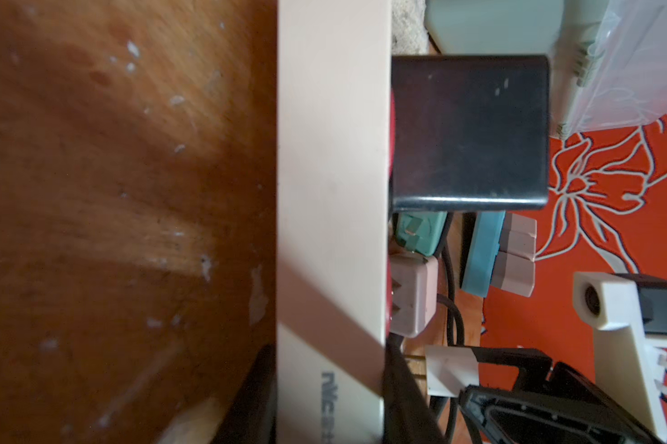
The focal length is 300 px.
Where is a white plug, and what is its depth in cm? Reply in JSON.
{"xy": [447, 371], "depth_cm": 22.1}
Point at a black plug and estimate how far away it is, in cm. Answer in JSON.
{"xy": [469, 132], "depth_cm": 9.6}
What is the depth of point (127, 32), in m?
0.06
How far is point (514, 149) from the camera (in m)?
0.10
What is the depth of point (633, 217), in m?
0.57
